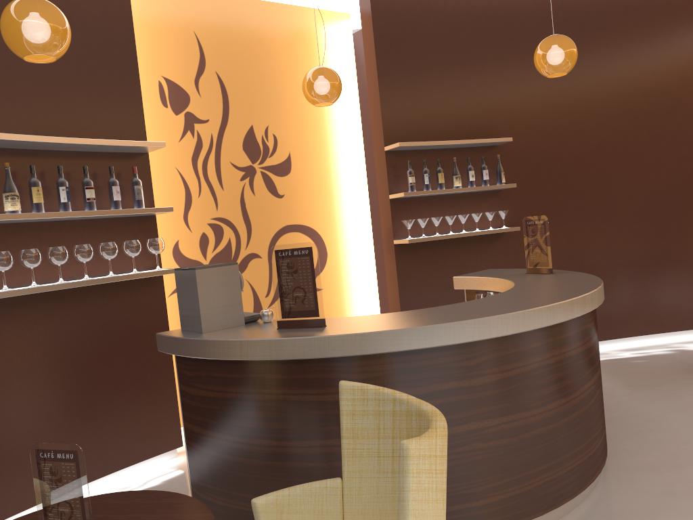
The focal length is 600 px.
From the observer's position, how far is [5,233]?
3.53m

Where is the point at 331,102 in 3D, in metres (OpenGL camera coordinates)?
(-0.11, 1.17, -4.45)

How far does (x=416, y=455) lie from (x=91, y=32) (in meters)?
3.74

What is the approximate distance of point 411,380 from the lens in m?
2.69

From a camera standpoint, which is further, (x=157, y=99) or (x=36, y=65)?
(x=157, y=99)

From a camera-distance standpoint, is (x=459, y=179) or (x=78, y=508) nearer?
(x=78, y=508)

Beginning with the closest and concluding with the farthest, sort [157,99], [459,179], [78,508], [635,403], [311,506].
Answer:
1. [78,508]
2. [311,506]
3. [635,403]
4. [157,99]
5. [459,179]

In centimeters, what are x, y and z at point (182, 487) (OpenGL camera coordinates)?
(-107, -148, -390)

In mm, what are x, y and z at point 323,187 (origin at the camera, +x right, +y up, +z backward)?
(-236, 728, -6065)

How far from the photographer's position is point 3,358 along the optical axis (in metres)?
3.49

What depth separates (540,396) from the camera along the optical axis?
9.51ft

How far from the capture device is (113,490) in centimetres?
396

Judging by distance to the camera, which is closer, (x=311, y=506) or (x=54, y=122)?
(x=311, y=506)

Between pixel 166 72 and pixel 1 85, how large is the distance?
5.83 ft

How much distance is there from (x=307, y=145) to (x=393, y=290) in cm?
167

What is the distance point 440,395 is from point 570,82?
15.4ft

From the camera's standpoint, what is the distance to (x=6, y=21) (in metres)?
2.69

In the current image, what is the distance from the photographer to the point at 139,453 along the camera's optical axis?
4.15 metres

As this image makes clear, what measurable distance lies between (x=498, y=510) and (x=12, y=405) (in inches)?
109

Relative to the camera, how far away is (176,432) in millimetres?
4360

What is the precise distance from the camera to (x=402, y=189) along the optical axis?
5644 millimetres

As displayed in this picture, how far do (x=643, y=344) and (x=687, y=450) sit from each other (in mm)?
2991

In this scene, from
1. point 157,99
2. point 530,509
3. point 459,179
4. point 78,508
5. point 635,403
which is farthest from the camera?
point 459,179
